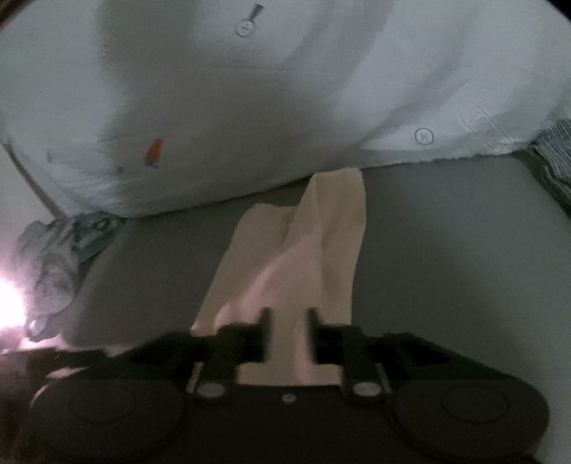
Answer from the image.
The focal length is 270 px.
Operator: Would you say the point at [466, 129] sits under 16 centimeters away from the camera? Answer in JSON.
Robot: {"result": false}
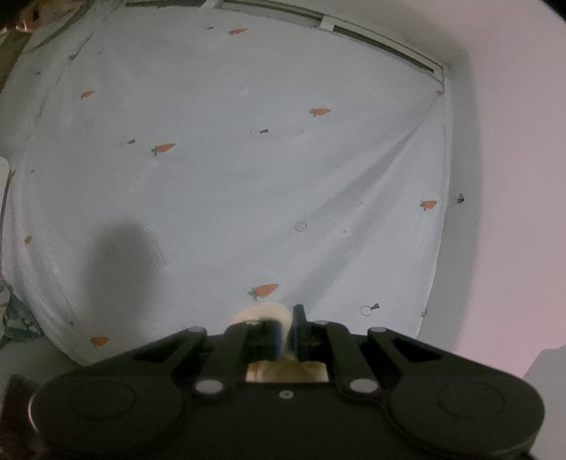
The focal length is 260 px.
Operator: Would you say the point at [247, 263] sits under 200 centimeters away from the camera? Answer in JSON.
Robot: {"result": true}
